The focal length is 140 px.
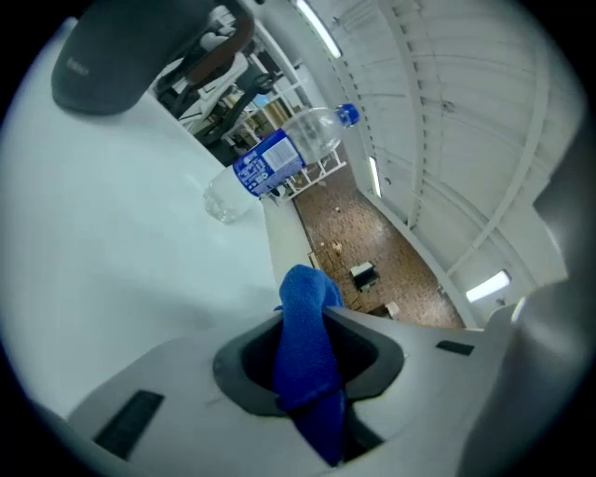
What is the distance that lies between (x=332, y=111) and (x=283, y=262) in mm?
2342

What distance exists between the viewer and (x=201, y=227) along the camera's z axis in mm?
149

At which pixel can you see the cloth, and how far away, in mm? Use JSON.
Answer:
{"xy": [304, 345], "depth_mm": 70}

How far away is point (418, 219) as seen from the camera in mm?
2945

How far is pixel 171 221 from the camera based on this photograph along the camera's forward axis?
11.3 cm

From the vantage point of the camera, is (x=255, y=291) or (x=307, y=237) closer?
(x=255, y=291)

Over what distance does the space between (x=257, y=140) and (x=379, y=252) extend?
384.7 centimetres

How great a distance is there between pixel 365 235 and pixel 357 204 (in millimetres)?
1188

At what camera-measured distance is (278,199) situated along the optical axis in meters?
3.392

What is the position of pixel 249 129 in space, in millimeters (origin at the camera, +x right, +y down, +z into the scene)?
(-906, -1898, 2052)

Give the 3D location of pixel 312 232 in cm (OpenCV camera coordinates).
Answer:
(40.0, -11.2, 455.2)

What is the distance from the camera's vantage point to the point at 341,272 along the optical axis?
140.46 inches

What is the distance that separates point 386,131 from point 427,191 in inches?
58.33

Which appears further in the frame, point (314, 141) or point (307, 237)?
point (307, 237)

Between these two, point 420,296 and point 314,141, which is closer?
point 314,141

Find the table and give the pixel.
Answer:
[102,243]

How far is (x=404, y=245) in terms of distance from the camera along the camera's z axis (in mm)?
3211

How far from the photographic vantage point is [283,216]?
11.757 feet

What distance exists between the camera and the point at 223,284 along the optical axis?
0.139 metres
